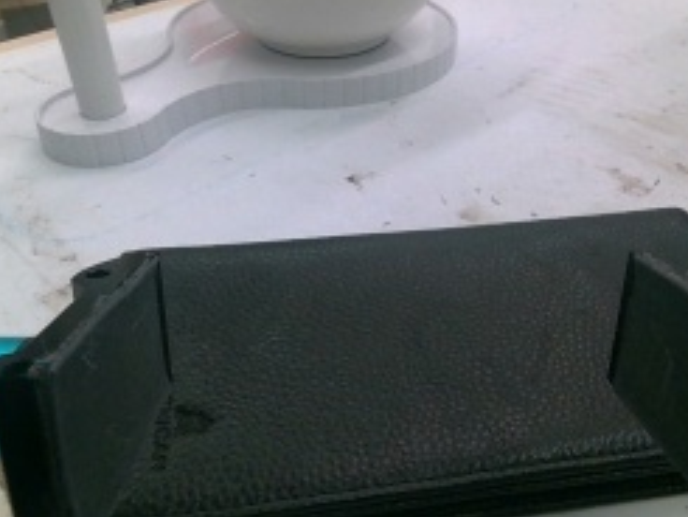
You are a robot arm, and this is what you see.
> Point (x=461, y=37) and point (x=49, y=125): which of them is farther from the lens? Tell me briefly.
Of point (x=461, y=37) and point (x=49, y=125), the camera is farther from point (x=461, y=37).
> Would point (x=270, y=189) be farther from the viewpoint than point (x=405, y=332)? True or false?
true
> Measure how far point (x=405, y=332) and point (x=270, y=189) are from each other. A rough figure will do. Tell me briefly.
The 3D distance between point (x=405, y=332) and point (x=270, y=189) comes to 0.11 m.
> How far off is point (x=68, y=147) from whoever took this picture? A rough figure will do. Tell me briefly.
The distance from the camera to point (x=68, y=147) is 0.26 m.
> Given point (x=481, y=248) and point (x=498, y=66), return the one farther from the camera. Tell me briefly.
Comparing point (x=481, y=248) with point (x=498, y=66), the object at greater depth is point (x=498, y=66).
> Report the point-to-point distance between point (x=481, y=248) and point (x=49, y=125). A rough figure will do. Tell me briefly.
The straight-line distance between point (x=481, y=248) and point (x=49, y=125) is 0.19 m.
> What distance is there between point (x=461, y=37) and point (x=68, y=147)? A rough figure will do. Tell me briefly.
Measured point to point, point (x=461, y=37) and point (x=68, y=147) are 0.25 m apart.
